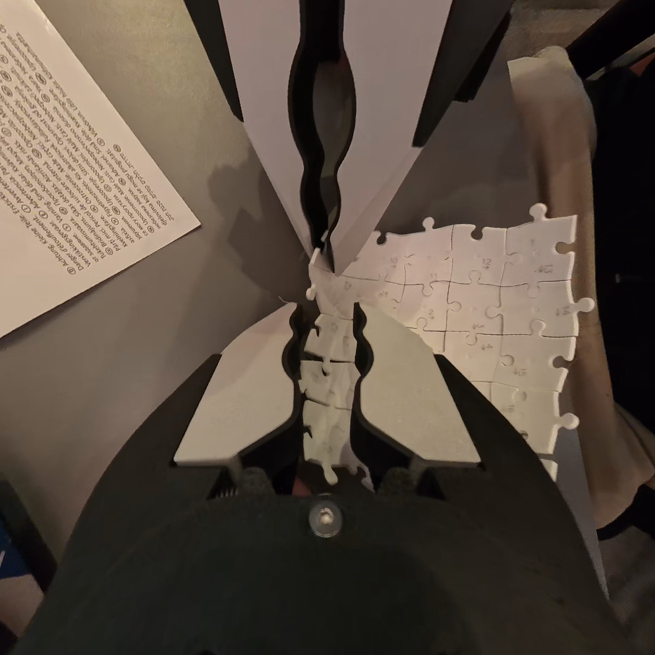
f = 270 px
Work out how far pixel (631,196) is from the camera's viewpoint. I'd say 19.9 centimeters.
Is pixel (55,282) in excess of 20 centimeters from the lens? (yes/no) no
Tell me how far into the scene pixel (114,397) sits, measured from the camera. Close to 12.0 centimeters.
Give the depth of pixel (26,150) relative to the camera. About 10.6 centimeters.
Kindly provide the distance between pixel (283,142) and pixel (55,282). They're about 10.6 centimeters apart.
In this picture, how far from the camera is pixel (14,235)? 10.6 centimeters, roughly.
